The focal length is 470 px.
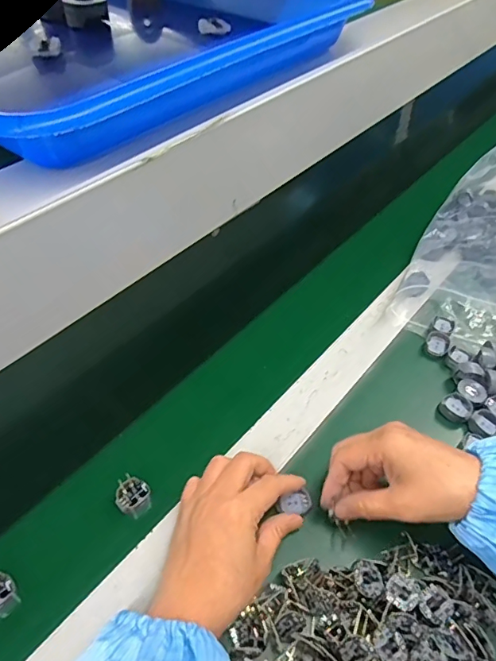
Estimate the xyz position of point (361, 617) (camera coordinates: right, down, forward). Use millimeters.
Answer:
(80, 203, 336)

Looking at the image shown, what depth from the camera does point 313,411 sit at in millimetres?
475

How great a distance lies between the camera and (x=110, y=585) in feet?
1.196

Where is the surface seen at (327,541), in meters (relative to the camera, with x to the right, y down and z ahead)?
(0.069, 0.182, 0.409)

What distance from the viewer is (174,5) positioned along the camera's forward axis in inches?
14.32

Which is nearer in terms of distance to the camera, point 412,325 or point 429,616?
point 429,616

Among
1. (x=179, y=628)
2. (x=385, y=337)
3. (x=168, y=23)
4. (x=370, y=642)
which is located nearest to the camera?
(x=179, y=628)

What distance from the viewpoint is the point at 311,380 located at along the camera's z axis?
50.2 cm

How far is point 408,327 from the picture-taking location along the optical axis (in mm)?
554

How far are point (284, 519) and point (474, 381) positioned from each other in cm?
24.7

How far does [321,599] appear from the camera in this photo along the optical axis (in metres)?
0.350

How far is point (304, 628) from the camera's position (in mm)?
343

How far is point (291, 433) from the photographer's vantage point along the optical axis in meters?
0.454

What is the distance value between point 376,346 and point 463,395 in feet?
0.335

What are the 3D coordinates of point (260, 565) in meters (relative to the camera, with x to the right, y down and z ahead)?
(0.009, 0.169, 0.342)

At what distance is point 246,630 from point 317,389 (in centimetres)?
22.8

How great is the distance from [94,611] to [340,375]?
0.307 m

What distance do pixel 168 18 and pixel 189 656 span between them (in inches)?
17.28

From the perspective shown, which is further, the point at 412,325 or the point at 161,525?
the point at 412,325

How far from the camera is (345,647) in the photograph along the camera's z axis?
324mm

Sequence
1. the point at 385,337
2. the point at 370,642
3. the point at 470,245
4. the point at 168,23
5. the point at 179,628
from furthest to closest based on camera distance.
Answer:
1. the point at 470,245
2. the point at 385,337
3. the point at 168,23
4. the point at 370,642
5. the point at 179,628

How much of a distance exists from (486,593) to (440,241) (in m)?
0.409

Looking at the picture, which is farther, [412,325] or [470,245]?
[470,245]
